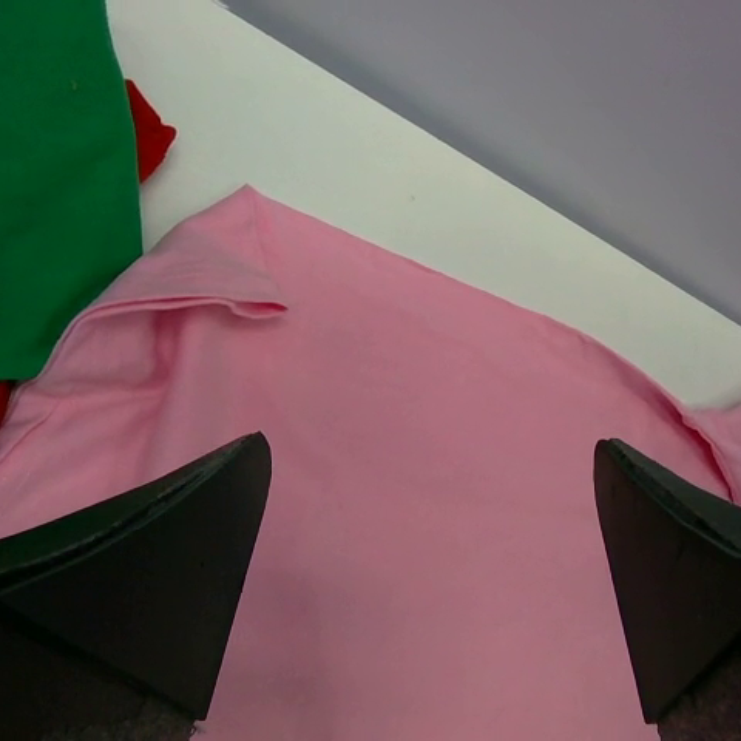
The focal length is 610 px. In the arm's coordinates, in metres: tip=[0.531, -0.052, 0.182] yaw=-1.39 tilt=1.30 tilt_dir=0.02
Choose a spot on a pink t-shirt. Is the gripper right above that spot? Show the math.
Pink t-shirt: at (428, 601)
Spot straight below the gripper: (267, 520)
Error right in the picture ≈ 0.085 m
Error up in the picture ≈ -0.033 m
Picture right, in the arm's axes = (cos(yaw), sin(yaw)) = (cos(-1.39), sin(-1.39)) = (0.180, -0.984)
Picture up, in the arm's axes = (-sin(yaw), cos(yaw)) = (0.984, 0.180)
Move = error right · picture right + error up · picture up = 0.085 · (0.180, -0.984) + (-0.033) · (0.984, 0.180) = (-0.017, -0.090) m
Target = tip + move = (0.531, -0.052) + (-0.017, -0.090) = (0.514, -0.142) m
Length of the move = √((-0.017)² + (-0.090)²) = 0.092 m
Lined up (within 0.02 m)? 0.092 ≥ 0.02, so no
